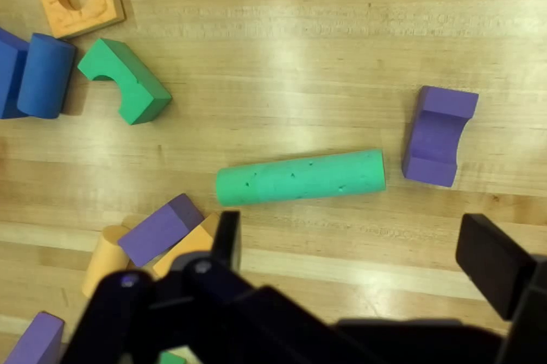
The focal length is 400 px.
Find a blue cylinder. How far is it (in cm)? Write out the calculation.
Position in the image: (46, 76)
Edge pixels: (36, 116), (55, 38)
Apparent span = sqrt((55 - 36)**2 + (116 - 38)**2) = 80 px
Actual span ~ 8.0 cm
Distance = focal length * actual span / apparent span = 400 * 8.0 / 80 = 40.0 cm
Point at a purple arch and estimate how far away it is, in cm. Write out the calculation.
Position in the image: (440, 135)
Edge pixels: (422, 182), (449, 89)
Apparent span = sqrt((449 - 422)**2 + (182 - 89)**2) = 97 px
Actual span ~ 7.5 cm
Distance = focal length * actual span / apparent span = 400 * 7.5 / 97 = 30.9 cm
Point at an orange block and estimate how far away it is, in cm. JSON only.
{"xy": [190, 246], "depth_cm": 39.2}
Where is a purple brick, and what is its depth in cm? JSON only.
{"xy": [161, 229], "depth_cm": 39.6}
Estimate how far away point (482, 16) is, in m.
0.322
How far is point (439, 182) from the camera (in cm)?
32.2
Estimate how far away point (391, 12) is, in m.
0.336
